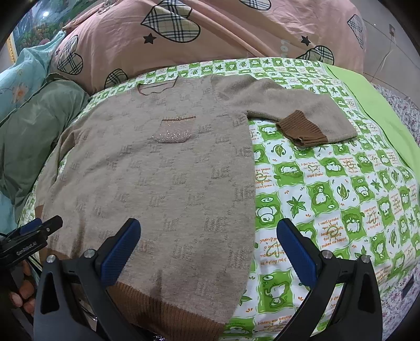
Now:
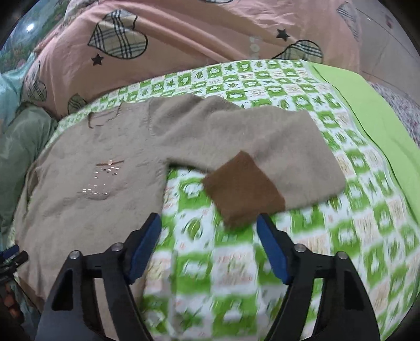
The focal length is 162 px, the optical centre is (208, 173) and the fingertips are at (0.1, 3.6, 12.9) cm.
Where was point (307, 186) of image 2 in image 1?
[336, 132]
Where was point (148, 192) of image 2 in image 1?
[236, 131]
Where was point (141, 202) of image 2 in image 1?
[232, 136]
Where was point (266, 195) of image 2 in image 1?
[316, 133]
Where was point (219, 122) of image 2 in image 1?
[274, 95]
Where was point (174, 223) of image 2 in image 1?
[264, 147]
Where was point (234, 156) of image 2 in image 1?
[293, 112]
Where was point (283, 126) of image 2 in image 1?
[316, 101]
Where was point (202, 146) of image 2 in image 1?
[267, 108]
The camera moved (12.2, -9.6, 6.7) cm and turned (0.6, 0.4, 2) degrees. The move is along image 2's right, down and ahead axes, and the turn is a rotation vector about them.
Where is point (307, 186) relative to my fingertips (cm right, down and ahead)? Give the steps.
Same point in image 1: (336, 132)
Lens distortion: too large to triangulate
Depth by eye ≈ 15.6 cm
Right of the camera ≈ 11.1 cm
Down from the camera ≈ 1.5 cm
Offset = (right, down, depth) - fingertips = (11.1, 1.5, 15.6) - (0.1, 3.6, 12.9) = (11.0, -2.1, 2.7) cm
Between the fingers? no
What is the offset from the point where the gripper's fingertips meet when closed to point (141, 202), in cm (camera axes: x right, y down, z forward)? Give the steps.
Same point in image 1: (232, 136)
Lens distortion: small
With the camera's turn undone = (232, 136) rotated by (-0.6, -0.4, -2) degrees = (230, 137)
Shift in x = 230 - 141 = 89 px
Pixels from centre = 230 - 208 = 22 px
Depth = (focal length * move right - pixels from centre * move ahead) / shift = (162 * 12.2 - 22 * 6.7) / 89 = (1976.4 - 147.4) / 89 = 1829 / 89 = 20.6 cm
Right of the camera ≈ -9.1 cm
Down from the camera ≈ 3.9 cm
Offset = (right, down, depth) - fingertips = (-9.1, 3.9, 20.6) - (0.1, 3.6, 12.9) = (-9.2, 0.3, 7.7) cm
Between the fingers? no
